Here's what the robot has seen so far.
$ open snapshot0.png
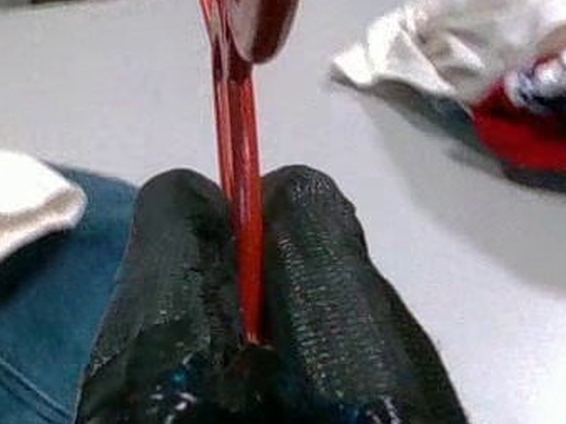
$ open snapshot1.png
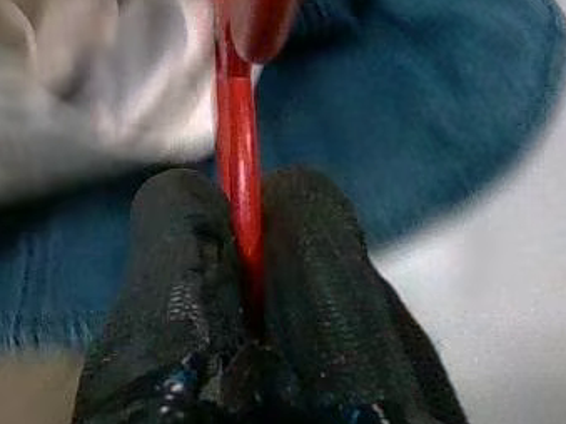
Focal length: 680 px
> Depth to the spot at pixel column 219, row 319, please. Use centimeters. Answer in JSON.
{"estimate_cm": 6.4}
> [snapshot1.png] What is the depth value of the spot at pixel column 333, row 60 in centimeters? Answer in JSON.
{"estimate_cm": 28.3}
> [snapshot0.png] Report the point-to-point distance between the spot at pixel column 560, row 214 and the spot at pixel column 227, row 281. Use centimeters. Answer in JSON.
{"estimate_cm": 36.2}
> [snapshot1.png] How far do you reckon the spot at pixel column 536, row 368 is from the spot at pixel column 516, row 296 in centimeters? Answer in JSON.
{"estimate_cm": 2.3}
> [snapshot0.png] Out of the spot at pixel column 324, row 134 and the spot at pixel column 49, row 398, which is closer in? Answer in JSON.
{"estimate": "spot at pixel column 49, row 398"}
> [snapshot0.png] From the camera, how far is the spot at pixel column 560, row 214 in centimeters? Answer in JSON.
{"estimate_cm": 39.4}
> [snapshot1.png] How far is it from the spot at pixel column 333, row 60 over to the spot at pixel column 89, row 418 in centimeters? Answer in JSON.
{"estimate_cm": 24.1}
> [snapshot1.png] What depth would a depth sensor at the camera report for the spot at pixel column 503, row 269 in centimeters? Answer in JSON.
{"estimate_cm": 20.7}
